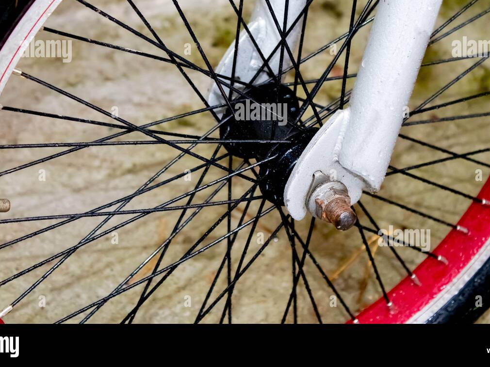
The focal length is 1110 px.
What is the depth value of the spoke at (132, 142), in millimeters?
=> 620 mm
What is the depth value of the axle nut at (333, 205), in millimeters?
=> 608 mm
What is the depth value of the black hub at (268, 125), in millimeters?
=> 653 mm
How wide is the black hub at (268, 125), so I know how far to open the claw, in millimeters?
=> 54 mm
